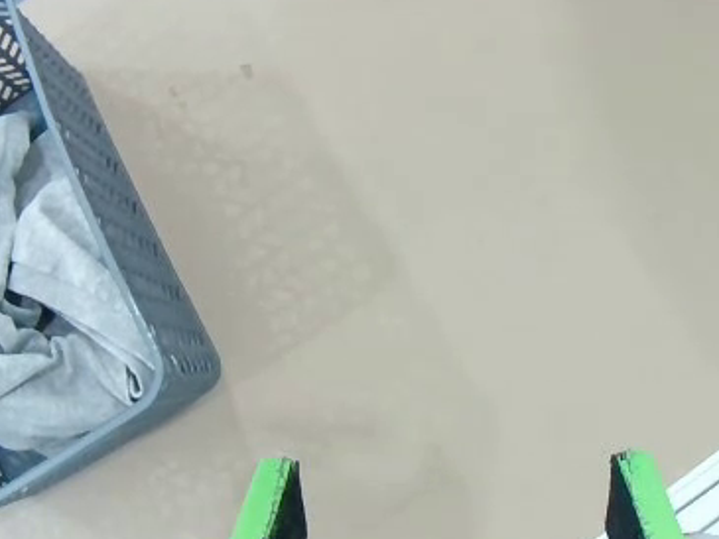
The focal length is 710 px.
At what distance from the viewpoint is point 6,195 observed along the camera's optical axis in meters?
0.436

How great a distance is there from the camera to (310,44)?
50.2 cm

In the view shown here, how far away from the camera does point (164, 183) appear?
0.504 metres

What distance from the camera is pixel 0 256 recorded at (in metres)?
0.420

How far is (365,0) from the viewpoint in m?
0.501

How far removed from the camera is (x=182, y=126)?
508 mm

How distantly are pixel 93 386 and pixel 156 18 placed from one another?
284 mm

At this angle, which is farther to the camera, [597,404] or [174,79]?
[174,79]

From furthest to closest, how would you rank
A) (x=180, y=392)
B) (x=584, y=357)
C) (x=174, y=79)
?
(x=174, y=79)
(x=584, y=357)
(x=180, y=392)

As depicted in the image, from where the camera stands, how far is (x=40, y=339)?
43.0cm

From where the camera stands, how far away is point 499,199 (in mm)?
469

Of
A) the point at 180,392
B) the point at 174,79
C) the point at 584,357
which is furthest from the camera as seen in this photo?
the point at 174,79

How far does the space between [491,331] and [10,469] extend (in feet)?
1.230

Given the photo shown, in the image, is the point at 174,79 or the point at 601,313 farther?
the point at 174,79

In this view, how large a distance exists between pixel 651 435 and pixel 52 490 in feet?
1.422

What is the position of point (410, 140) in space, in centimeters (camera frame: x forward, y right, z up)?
(48.3, 3.4, 8.9)

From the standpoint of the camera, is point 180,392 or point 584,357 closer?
point 180,392

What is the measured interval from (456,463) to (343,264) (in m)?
0.152

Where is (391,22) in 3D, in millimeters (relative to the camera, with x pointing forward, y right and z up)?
(496, 20, 179)

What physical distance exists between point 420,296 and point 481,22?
0.202 meters

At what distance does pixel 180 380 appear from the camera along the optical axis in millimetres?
395

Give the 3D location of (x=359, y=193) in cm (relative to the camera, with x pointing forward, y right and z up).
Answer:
(48.3, 0.0, 5.1)

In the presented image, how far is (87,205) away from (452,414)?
0.260 meters
